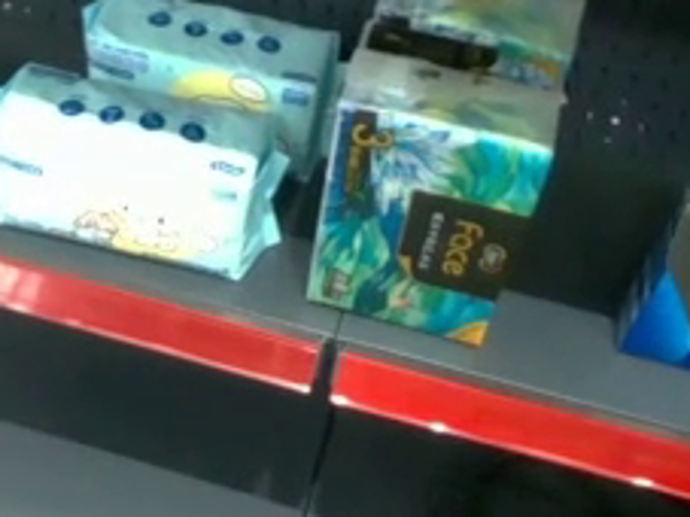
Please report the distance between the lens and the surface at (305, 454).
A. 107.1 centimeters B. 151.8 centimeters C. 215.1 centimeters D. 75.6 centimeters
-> A
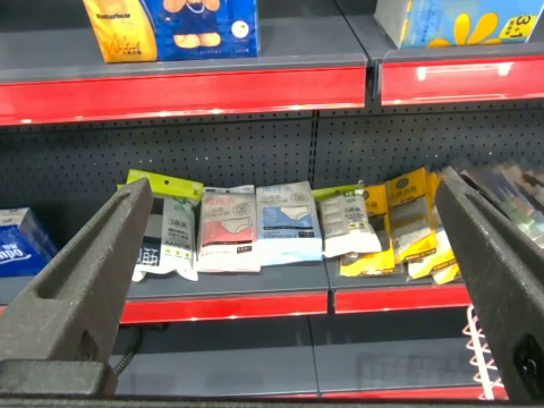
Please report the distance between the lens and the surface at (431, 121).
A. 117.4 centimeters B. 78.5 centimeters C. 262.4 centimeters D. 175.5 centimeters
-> B
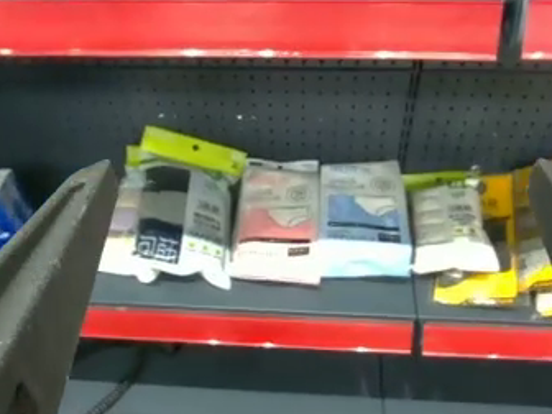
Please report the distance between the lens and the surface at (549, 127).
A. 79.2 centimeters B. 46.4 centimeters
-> A
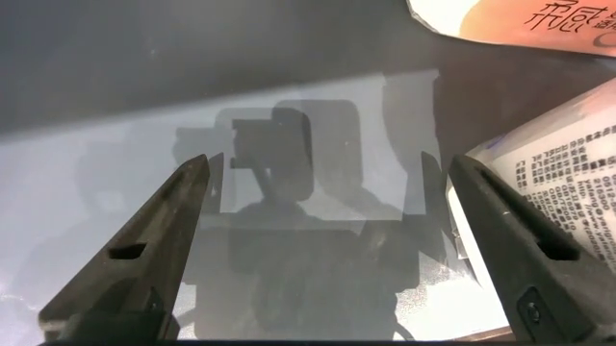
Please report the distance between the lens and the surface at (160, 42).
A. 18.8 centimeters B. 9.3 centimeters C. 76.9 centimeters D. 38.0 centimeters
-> A
